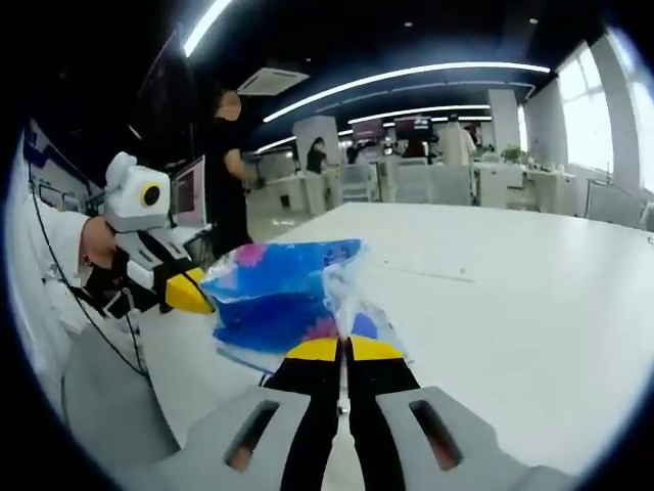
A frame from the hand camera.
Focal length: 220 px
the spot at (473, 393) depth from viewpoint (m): 0.2
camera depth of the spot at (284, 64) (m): 2.2
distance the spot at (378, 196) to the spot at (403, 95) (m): 3.1
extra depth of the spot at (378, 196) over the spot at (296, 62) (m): 1.1
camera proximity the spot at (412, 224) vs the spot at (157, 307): spot at (157, 307)
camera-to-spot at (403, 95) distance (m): 4.3
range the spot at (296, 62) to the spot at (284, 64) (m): 0.2
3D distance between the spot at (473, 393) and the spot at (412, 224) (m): 0.6
